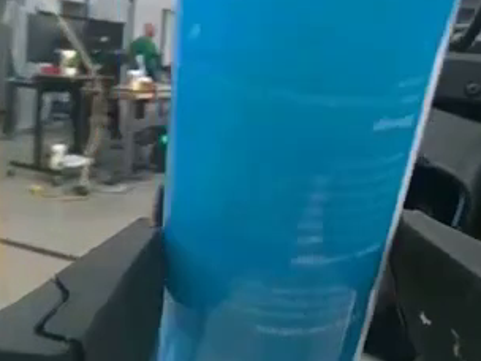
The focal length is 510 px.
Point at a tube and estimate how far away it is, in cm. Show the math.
Location: (301, 132)
Opposite edges: (171, 124), (420, 137)
Size in pixels = sqrt((420 - 171)^2 + (137 - 124)^2) = 249 px
Actual size ≈ 4.0 cm
Depth = focal length * actual size / size in pixels = 510 * 4.0 / 249 = 8.2 cm
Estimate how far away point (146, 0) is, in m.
5.644
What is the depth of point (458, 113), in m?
0.214
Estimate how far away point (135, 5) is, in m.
5.607
